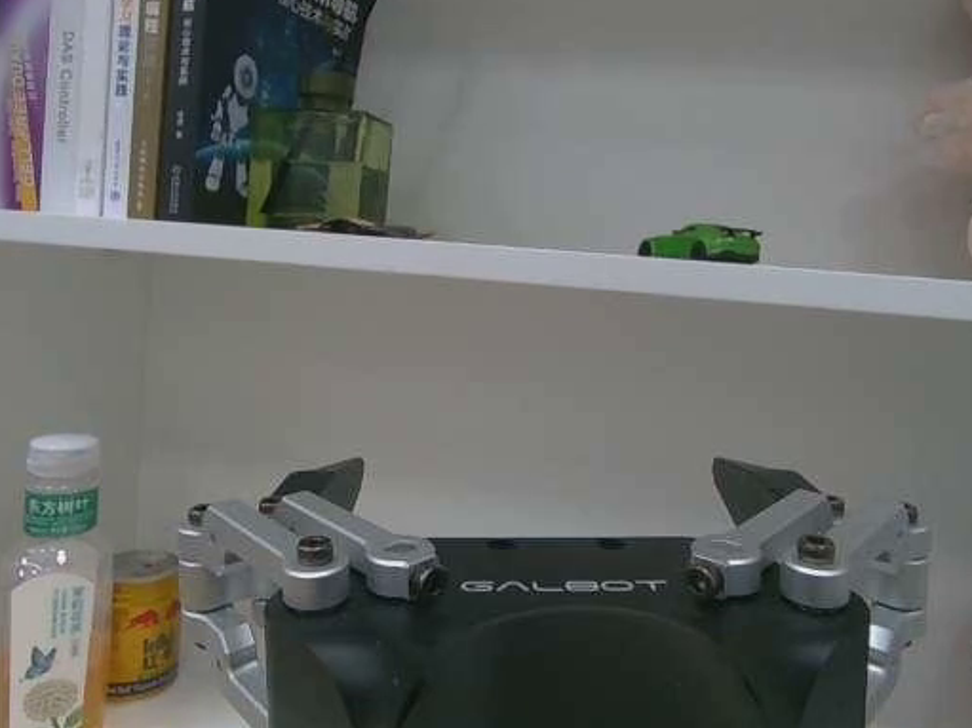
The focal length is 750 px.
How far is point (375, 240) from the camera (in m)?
0.392
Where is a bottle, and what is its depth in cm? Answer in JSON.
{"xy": [52, 597], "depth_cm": 44.7}
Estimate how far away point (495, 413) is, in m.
0.623
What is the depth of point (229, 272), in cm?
66.9
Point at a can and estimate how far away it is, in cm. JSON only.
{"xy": [143, 618], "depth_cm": 52.5}
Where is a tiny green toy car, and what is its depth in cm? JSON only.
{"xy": [702, 242], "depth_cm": 41.6}
